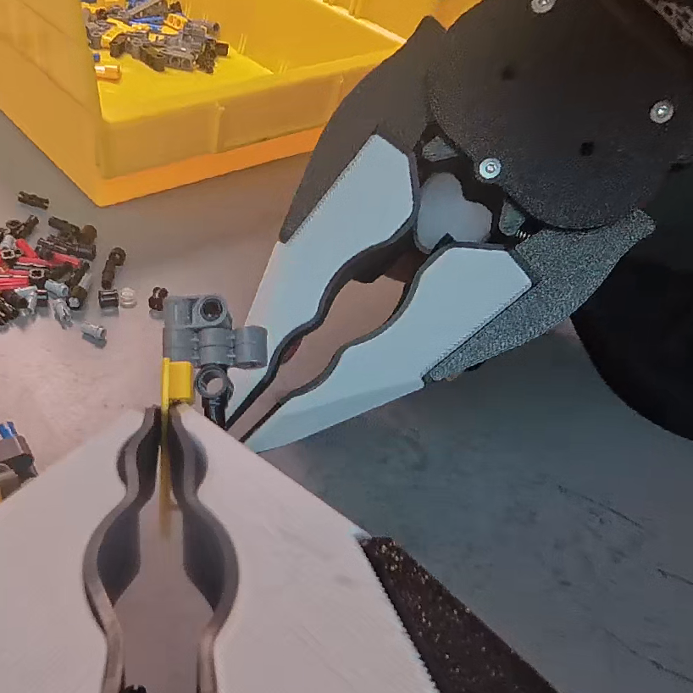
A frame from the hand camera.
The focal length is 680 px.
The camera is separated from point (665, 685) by 8.5 inches.
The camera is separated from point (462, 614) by 3.4 inches.
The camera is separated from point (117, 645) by 2.8 inches.
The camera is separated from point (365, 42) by 17.6 inches.
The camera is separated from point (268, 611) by 3.2 inches.
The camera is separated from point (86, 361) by 10.3 inches.
